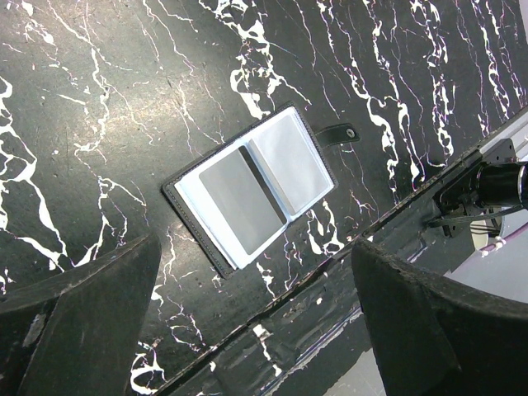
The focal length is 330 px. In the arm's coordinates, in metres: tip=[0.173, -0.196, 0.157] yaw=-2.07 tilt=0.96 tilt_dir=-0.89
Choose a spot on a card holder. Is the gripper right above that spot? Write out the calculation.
Card holder: at (247, 194)
Going straight down, the gripper lands at: (175, 220)
Gap right in the picture ≈ 0.061 m
Gap up in the picture ≈ 0.023 m
Picture right, in the arm's axes = (cos(yaw), sin(yaw)) = (cos(-2.07), sin(-2.07)) = (-0.479, -0.878)
Picture up, in the arm's axes = (-sin(yaw), cos(yaw)) = (0.878, -0.479)
Move = gap right × picture right + gap up × picture up = 0.061 × (-0.479, -0.878) + 0.023 × (0.878, -0.479) = (-0.009, -0.065) m
New position = tip + move = (0.173, -0.196) + (-0.009, -0.065) = (0.164, -0.261) m
Distance to move = √((-0.009)² + (-0.065)²) = 0.066 m
Lined up (within 0.02 m)? 0.066 ≥ 0.02, so no
